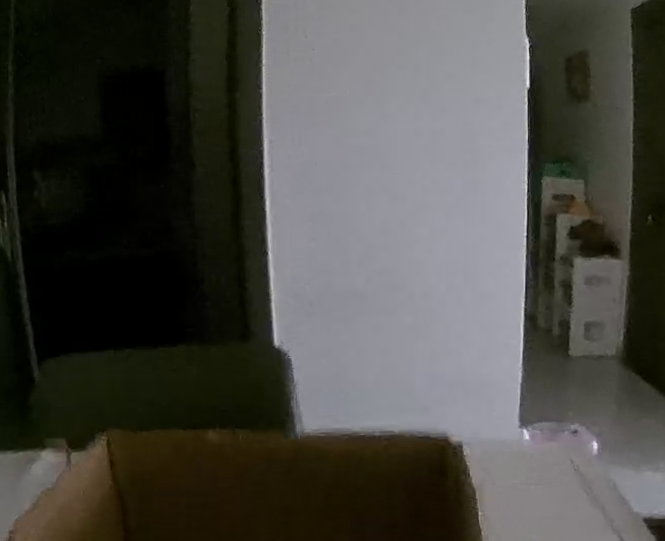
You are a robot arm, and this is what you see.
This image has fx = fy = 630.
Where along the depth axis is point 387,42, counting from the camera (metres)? It's 1.371m away.
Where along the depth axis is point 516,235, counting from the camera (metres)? It's 1.423m away.
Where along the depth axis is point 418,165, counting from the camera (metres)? It's 1.409m away.
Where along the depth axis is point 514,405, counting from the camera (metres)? It's 1.485m away.
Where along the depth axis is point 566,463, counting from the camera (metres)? It's 0.627m away.
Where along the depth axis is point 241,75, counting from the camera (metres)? It's 1.394m away.
